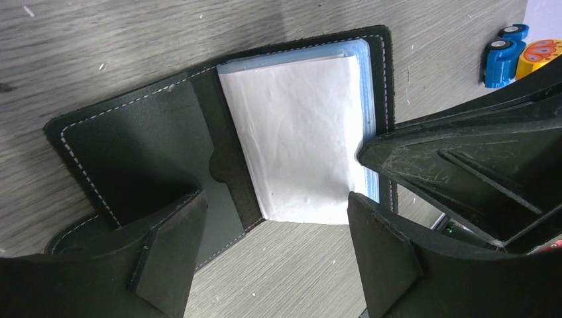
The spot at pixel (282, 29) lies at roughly 0.161 m from the camera.
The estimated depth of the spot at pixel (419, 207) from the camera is 0.384 m.
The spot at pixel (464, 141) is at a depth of 0.124 m.
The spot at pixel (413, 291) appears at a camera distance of 0.076 m.
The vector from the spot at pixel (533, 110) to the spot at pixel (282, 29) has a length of 0.124 m.
